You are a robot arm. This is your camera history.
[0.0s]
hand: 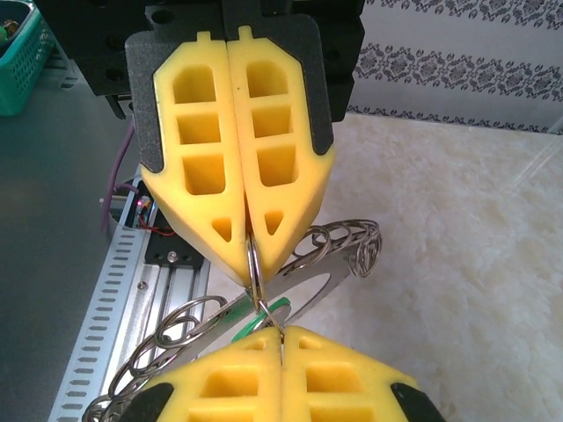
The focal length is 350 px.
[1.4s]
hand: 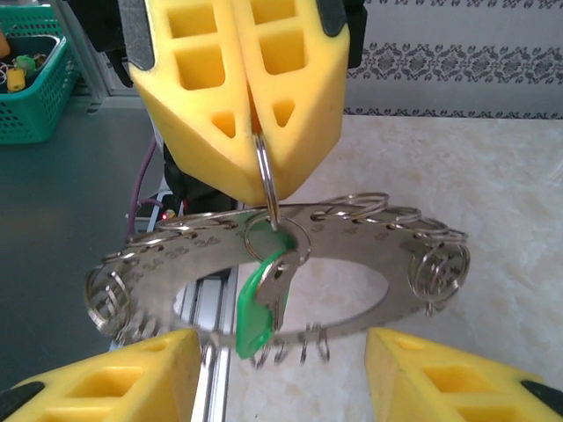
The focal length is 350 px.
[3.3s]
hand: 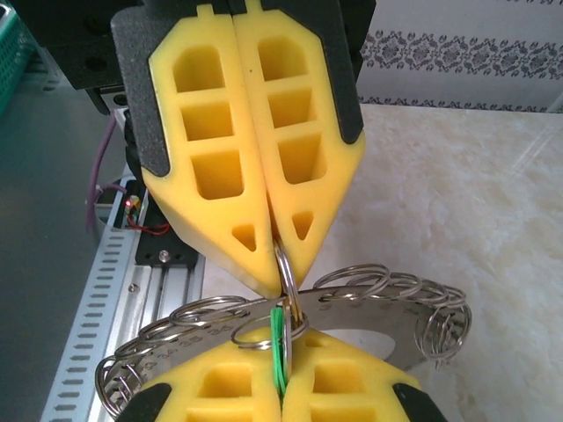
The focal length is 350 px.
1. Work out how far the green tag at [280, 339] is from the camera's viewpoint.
7.3 cm
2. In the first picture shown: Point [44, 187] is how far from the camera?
47.9 cm
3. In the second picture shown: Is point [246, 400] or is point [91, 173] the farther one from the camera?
point [91, 173]
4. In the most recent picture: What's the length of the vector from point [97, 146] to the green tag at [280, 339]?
53.9 cm
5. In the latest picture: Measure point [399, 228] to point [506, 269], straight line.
14.4 cm
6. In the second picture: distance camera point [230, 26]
7.7 cm
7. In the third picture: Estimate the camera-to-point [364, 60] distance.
65.0 cm
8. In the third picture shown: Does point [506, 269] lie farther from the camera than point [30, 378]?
yep
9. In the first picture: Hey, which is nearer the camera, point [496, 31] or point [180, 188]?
point [180, 188]
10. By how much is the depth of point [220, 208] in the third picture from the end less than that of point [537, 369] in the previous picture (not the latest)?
27.6 cm
